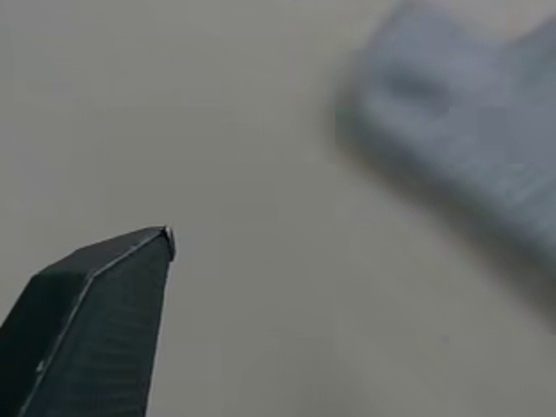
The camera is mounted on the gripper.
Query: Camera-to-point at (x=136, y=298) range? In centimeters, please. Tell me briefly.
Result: The point at (x=136, y=298) sits about 8.6 cm away.
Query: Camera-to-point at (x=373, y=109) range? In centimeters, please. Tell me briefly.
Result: The point at (x=373, y=109) sits about 22.4 cm away.
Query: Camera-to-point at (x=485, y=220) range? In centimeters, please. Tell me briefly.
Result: The point at (x=485, y=220) sits about 19.9 cm away.
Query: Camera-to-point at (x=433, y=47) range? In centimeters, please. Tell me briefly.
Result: The point at (x=433, y=47) sits about 23.6 cm away.
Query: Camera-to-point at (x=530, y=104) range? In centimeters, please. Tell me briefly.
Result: The point at (x=530, y=104) sits about 21.3 cm away.
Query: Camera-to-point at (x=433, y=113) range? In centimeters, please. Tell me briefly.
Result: The point at (x=433, y=113) sits about 21.4 cm away.
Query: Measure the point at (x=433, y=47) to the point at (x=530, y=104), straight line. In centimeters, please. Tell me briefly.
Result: 4.1 cm
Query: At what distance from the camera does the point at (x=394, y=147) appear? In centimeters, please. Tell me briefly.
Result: The point at (x=394, y=147) sits about 22.0 cm away.
